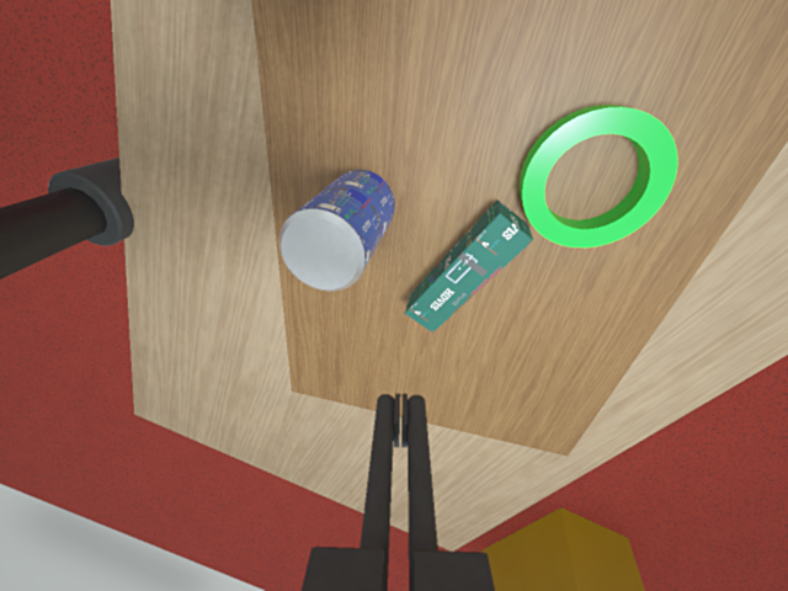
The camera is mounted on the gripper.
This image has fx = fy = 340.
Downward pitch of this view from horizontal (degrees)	55
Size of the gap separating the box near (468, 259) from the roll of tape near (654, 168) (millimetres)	5
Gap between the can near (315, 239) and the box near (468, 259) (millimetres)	67
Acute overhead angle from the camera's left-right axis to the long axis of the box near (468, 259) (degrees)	56
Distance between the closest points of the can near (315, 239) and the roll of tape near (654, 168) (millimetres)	116
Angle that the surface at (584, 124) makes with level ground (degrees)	0
